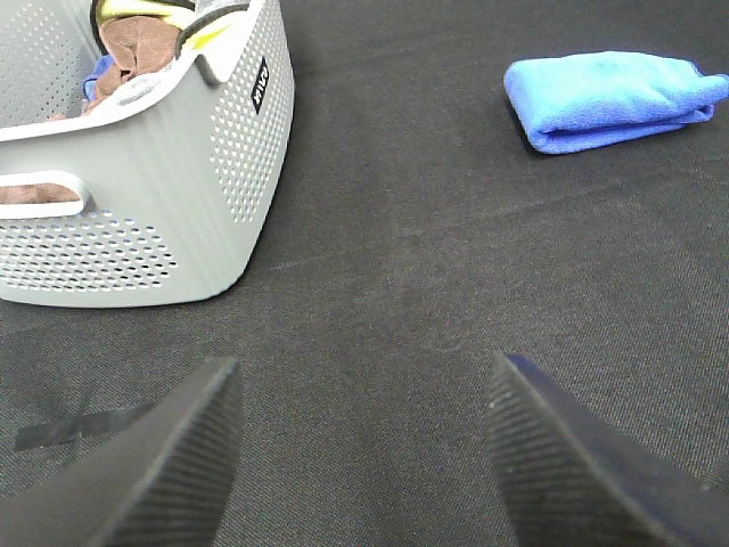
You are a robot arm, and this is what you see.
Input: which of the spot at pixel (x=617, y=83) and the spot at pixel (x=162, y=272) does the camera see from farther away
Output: spot at pixel (x=617, y=83)
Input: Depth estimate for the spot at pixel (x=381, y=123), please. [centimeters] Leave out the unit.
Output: 58.5
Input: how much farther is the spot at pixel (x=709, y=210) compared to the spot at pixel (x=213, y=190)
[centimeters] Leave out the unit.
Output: 6.6
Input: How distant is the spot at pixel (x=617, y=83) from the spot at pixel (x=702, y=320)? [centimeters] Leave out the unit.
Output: 22.0
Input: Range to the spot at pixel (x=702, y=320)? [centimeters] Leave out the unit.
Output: 39.8
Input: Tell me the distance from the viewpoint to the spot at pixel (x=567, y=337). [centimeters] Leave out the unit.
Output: 40.1
